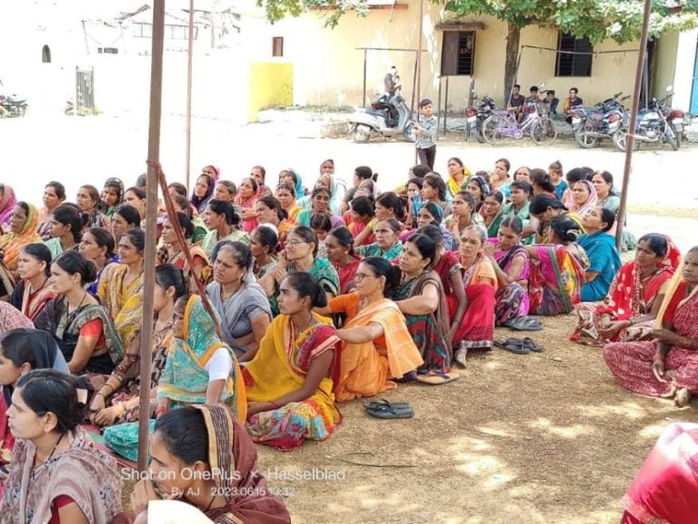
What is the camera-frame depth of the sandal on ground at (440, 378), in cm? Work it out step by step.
Edge pixels: (415, 378), (460, 377)
True span parallel to the image plane ≈ 28.3 cm
Span in the image = √((460 - 415)² + (378 - 377)²) = 45 px
Focal length ≈ 820 px
Distance = focal length · true span / span in the image = 820 · 28.3 / 45 = 515.7 cm
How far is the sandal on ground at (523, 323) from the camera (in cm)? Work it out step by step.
Edge pixels: (503, 324), (543, 324)
True span parallel to the image plane ≈ 30.5 cm
Span in the image = 543 - 503 = 40 px
Distance = focal length · true span / span in the image = 820 · 30.5 / 40 = 625.2 cm
